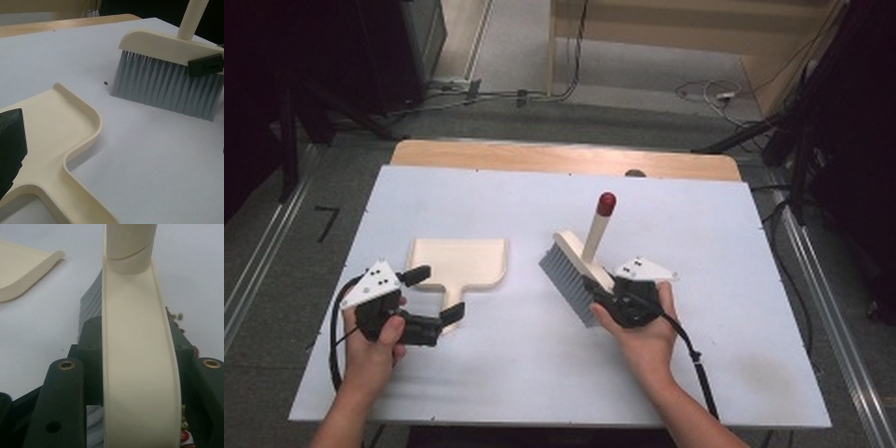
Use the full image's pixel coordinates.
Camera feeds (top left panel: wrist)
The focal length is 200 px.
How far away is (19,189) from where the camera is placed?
0.485ft

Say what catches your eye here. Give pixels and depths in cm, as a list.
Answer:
- dustpan (55, 135): 20.8 cm

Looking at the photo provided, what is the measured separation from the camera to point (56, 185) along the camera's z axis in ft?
0.55

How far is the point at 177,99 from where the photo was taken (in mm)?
290

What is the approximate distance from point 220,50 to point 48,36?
30.6cm

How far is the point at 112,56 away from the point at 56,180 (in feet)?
0.91

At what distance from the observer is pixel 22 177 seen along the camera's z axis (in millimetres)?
166

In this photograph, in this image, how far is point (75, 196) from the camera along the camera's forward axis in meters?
0.16

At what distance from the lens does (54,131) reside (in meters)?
0.21

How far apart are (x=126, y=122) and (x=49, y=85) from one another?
118mm

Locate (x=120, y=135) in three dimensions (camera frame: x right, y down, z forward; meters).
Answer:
(0.010, 0.027, 0.232)

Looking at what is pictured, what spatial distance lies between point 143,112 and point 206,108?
92 millimetres

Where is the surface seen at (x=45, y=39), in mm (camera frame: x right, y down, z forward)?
(-129, -139, 384)

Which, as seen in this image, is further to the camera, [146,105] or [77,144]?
[146,105]

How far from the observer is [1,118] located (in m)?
0.08

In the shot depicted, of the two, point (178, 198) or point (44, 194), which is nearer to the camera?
point (44, 194)

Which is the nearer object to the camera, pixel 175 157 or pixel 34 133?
pixel 34 133

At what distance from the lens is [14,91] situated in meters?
0.25
